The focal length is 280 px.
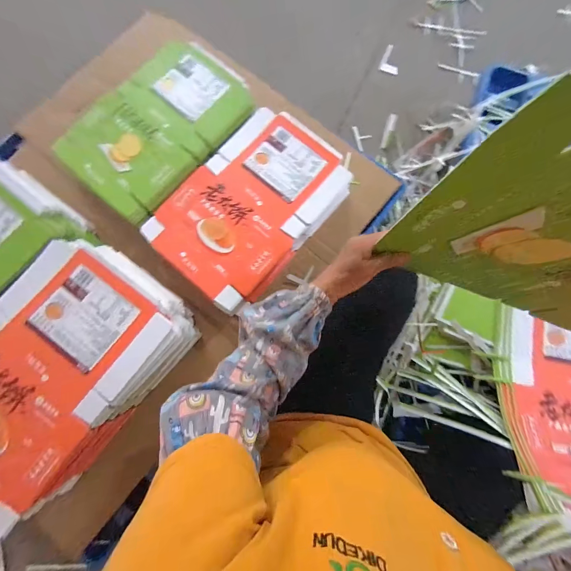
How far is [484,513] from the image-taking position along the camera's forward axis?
0.533 metres

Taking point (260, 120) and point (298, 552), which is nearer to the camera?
point (298, 552)

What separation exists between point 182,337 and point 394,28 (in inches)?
53.62

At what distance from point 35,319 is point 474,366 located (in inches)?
36.86

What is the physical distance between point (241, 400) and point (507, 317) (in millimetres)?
621

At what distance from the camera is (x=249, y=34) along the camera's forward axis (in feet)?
3.462

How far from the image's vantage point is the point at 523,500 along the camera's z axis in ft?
1.634

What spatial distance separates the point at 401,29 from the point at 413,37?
57 mm

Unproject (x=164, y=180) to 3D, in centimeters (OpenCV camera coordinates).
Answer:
(-29.6, -25.6, 68.3)

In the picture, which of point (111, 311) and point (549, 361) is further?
point (549, 361)

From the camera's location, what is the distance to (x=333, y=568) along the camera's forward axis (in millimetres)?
157

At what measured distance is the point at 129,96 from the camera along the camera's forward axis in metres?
0.721

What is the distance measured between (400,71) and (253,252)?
1.095 metres

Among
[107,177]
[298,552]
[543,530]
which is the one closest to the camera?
[298,552]

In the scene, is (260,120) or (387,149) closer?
(260,120)

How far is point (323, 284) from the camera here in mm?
380

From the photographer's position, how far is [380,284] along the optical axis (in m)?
0.552

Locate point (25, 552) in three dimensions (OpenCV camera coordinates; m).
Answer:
(-0.707, 0.724, 0.757)

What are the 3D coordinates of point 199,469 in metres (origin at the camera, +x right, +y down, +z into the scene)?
(-0.063, 0.135, 0.204)

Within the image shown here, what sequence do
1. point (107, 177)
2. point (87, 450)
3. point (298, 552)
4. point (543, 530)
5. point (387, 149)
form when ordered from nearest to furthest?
1. point (298, 552)
2. point (543, 530)
3. point (87, 450)
4. point (107, 177)
5. point (387, 149)

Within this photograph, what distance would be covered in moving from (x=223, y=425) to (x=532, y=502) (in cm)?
58.7

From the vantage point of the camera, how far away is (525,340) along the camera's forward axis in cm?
61.1

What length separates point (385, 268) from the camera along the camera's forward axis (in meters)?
0.370
